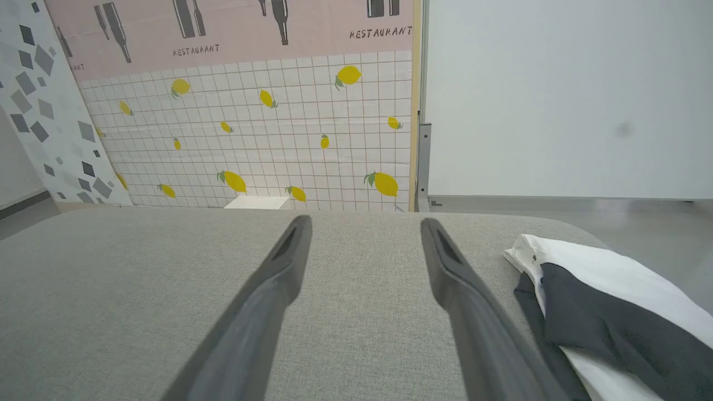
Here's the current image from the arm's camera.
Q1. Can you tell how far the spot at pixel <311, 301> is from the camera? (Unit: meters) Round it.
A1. 0.29 m

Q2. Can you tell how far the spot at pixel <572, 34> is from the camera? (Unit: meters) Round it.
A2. 0.76 m

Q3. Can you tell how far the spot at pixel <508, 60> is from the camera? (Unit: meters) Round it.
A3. 0.82 m

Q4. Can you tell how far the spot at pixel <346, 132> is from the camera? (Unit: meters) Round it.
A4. 0.85 m

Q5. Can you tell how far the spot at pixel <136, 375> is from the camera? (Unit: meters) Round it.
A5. 0.22 m

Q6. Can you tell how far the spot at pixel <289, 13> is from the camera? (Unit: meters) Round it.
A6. 0.74 m

